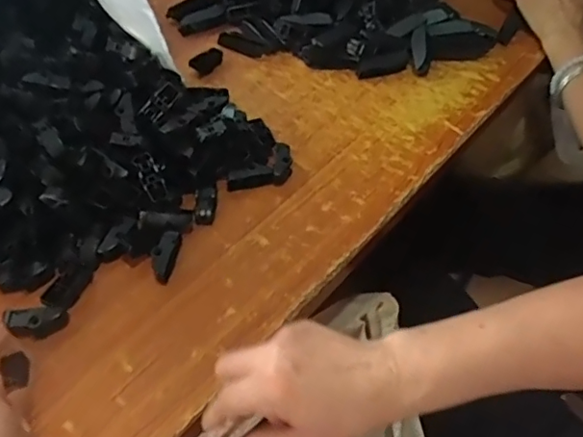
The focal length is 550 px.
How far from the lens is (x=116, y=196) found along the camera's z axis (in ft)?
1.626

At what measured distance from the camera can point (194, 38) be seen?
0.689 m

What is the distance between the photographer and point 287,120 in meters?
0.601

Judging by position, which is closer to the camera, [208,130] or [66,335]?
[66,335]

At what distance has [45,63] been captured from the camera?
549mm

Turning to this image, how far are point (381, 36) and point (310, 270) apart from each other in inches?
13.42

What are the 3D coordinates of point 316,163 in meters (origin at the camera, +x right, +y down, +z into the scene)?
(0.025, -0.057, 0.562)

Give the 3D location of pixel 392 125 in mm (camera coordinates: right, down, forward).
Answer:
(114, -104, 613)

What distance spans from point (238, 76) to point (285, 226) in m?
0.228

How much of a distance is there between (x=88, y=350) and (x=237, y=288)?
0.128 metres

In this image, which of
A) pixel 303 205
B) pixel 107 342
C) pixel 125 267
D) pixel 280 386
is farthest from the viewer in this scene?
pixel 303 205

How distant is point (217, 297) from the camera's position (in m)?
0.464

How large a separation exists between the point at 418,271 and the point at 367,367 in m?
0.347

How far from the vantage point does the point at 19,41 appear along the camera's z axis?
22.12 inches

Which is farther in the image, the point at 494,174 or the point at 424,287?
the point at 494,174

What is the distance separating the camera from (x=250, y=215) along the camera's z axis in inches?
20.57

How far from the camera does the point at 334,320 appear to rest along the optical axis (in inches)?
21.84

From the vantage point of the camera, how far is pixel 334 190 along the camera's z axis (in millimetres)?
545

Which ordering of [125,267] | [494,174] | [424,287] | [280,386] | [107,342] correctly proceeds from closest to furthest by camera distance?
[280,386] → [107,342] → [125,267] → [424,287] → [494,174]

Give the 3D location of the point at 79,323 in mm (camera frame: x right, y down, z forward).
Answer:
(-171, 85, 442)

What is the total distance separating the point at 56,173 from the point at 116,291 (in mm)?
118

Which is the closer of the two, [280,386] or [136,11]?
[280,386]

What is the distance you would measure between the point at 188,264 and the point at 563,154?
0.507 meters
